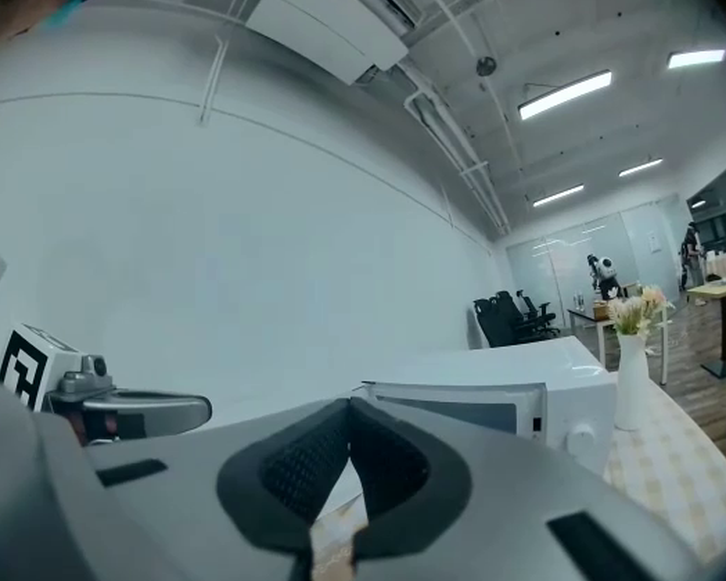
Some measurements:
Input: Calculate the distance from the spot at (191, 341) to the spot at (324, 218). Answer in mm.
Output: 749 millimetres
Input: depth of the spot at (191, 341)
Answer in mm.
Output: 475 millimetres
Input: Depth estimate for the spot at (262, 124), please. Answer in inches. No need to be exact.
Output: 32 inches
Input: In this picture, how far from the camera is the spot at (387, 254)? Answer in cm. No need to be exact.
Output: 126 centimetres
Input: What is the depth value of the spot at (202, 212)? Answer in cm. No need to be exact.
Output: 57 centimetres
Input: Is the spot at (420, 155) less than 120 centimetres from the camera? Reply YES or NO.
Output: NO
